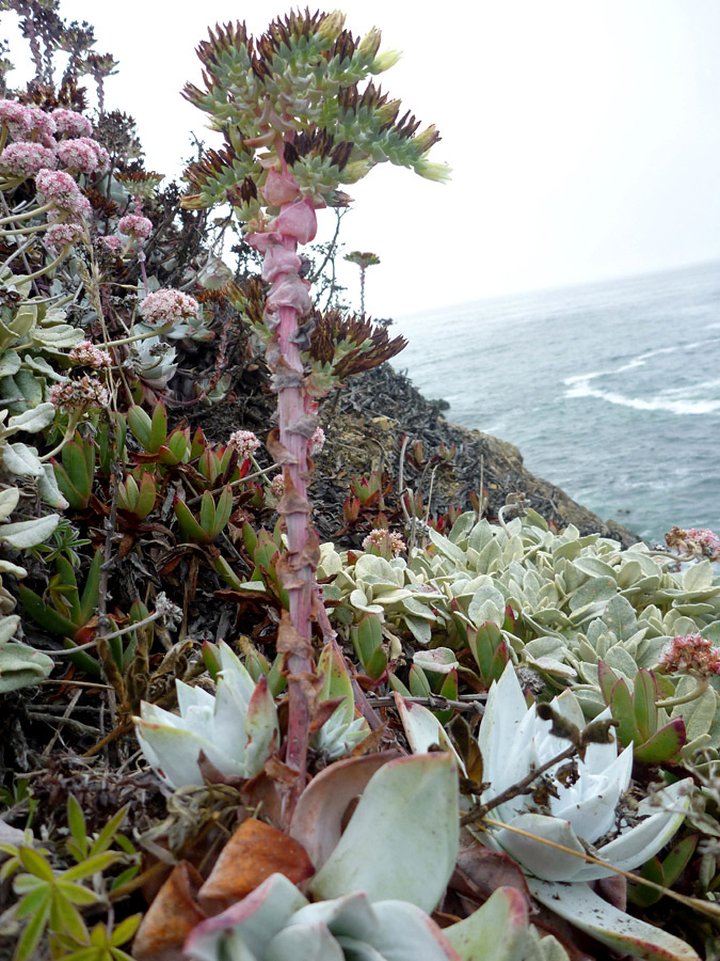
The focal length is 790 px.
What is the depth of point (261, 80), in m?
0.301
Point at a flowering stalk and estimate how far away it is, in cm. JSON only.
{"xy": [278, 203], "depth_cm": 33.0}
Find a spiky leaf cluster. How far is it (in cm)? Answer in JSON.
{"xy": [300, 112], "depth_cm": 30.7}
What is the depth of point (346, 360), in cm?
34.0
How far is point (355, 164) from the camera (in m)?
0.319
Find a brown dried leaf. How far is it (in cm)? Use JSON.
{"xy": [253, 864], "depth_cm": 27.1}
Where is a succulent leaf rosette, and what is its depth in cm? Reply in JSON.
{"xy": [572, 802], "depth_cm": 36.8}
